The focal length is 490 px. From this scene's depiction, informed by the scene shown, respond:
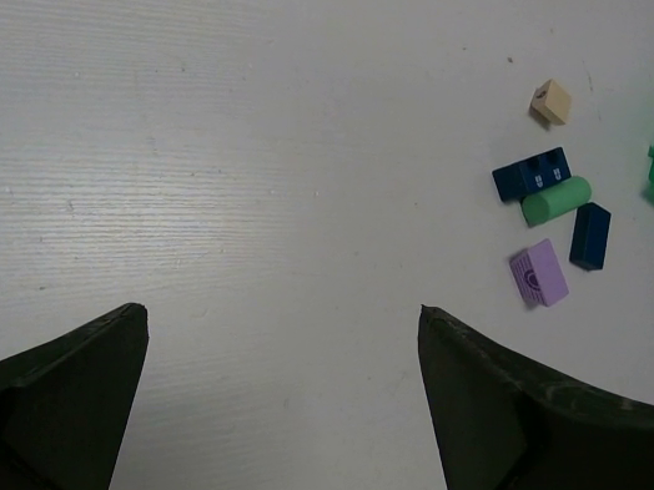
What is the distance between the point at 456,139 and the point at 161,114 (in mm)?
248

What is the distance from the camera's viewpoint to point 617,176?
1.730 ft

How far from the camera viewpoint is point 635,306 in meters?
0.52

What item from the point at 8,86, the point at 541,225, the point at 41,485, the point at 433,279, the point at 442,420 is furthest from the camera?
the point at 541,225

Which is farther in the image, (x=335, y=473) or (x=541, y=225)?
(x=541, y=225)

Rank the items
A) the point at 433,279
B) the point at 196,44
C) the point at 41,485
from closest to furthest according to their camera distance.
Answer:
the point at 41,485
the point at 196,44
the point at 433,279

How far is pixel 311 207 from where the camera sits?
1.188 ft

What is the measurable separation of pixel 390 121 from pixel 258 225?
0.14 metres

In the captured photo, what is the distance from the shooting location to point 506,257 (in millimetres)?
443

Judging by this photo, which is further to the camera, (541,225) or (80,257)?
(541,225)

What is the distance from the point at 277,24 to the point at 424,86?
136mm

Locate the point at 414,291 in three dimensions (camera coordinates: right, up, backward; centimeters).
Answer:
(6.9, -3.7, -39.4)

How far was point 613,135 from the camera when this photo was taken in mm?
533

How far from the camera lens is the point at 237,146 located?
0.34 meters

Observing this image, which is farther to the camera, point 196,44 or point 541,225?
point 541,225

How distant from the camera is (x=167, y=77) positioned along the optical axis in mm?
325

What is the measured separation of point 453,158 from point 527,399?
37.1 cm

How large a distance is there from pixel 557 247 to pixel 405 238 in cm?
17.4

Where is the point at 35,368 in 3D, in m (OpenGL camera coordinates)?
(-0.055, -0.023, -0.088)

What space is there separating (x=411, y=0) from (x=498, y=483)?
0.43m

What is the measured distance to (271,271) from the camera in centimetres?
34.2

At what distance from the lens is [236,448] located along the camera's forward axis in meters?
0.32

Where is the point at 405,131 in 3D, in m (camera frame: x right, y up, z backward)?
(0.063, 0.093, -0.409)
